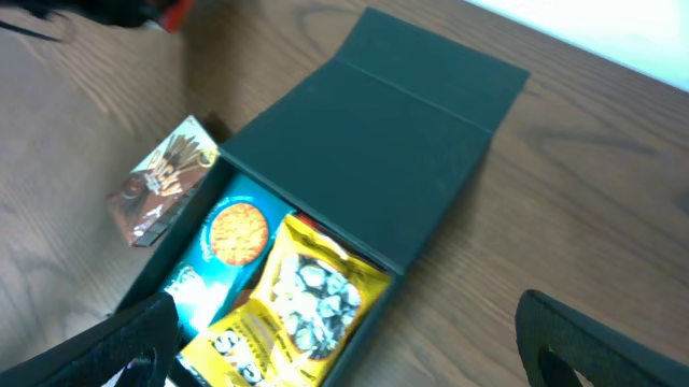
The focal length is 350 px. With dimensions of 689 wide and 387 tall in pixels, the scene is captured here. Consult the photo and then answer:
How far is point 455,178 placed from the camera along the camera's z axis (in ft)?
1.031

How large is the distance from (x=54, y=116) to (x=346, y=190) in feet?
1.538

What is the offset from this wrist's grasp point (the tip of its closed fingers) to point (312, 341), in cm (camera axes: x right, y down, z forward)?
(-2.3, 8.8, 19.2)

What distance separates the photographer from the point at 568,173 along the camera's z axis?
32.8 centimetres

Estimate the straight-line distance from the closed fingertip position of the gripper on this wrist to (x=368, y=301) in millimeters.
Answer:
207

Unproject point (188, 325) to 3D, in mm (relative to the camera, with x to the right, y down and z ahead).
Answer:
(-145, 128, 332)

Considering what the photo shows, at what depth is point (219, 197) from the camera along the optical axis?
35.0cm

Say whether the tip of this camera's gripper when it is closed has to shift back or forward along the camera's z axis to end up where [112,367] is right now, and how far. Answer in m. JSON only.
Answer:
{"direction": "back", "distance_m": 0.023}

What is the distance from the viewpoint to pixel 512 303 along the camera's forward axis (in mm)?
314

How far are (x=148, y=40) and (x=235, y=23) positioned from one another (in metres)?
0.135

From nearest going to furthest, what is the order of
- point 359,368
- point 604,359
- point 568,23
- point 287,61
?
point 604,359
point 359,368
point 568,23
point 287,61

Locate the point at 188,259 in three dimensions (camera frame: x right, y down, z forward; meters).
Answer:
(-0.150, 0.067, 0.344)

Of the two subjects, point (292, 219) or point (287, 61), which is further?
point (287, 61)

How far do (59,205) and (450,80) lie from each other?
1.687ft

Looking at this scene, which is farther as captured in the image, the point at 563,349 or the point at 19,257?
the point at 19,257

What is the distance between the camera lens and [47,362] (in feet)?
0.200

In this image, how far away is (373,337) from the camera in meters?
0.334

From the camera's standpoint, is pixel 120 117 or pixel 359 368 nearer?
pixel 359 368

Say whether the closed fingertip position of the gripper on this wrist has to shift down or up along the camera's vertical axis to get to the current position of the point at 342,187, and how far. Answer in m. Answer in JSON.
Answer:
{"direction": "up", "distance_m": 0.038}

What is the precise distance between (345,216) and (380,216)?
29 mm

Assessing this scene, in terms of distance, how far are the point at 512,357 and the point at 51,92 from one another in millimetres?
676

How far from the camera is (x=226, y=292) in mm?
329

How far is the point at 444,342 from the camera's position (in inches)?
12.59

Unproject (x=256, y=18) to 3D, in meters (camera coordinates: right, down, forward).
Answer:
(-0.110, -0.225, 0.452)

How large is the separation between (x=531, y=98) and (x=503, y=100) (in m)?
0.027

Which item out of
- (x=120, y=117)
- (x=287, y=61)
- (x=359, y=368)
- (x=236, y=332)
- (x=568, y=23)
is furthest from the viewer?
(x=120, y=117)

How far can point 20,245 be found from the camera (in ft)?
1.495
